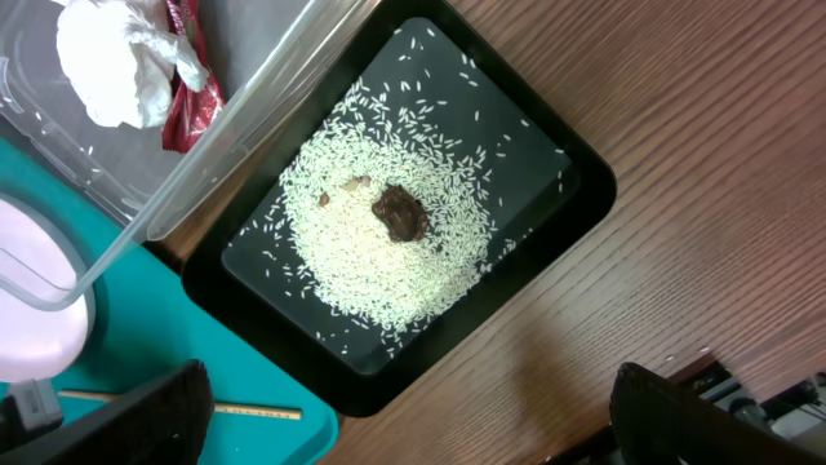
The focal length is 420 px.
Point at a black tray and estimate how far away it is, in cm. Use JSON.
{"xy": [356, 379], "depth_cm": 36.6}
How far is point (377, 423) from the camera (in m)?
0.390
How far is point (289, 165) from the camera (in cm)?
31.2
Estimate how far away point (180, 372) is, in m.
0.085
